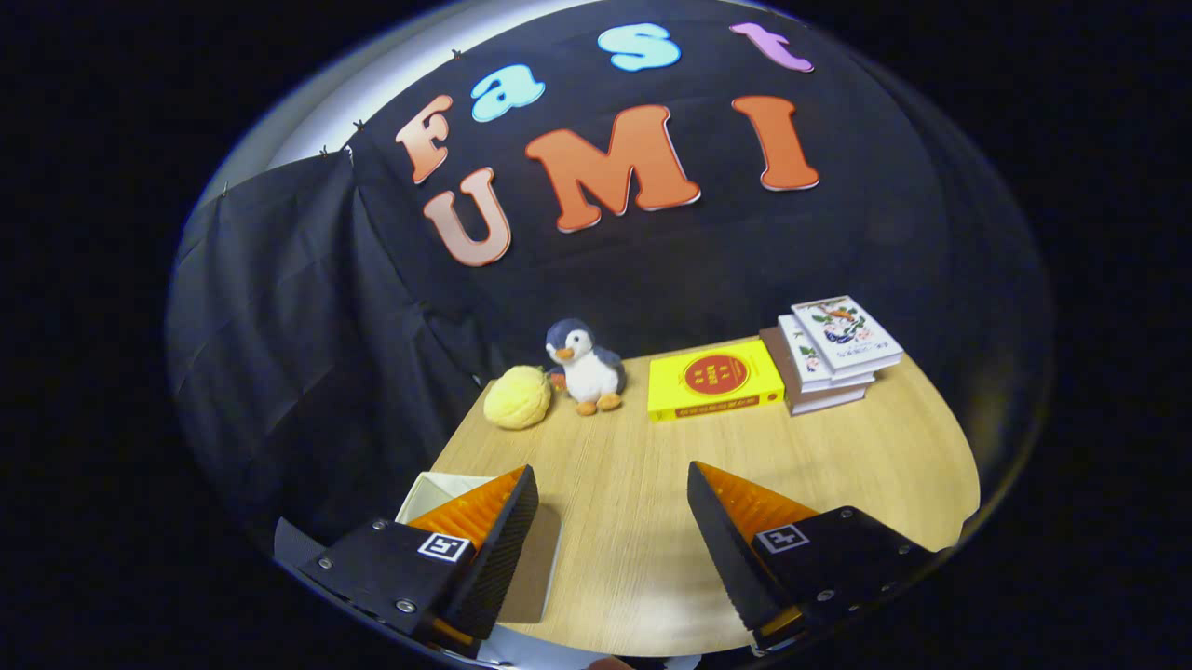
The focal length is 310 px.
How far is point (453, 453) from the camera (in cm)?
69.4
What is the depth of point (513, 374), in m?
0.73
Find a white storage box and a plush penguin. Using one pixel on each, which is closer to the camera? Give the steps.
White storage box: at (438, 489), depth ≈ 40.0 cm
Plush penguin: at (585, 366), depth ≈ 65.4 cm
Depths: 40.0 < 65.4
Answer: white storage box
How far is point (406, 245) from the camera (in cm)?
90.8
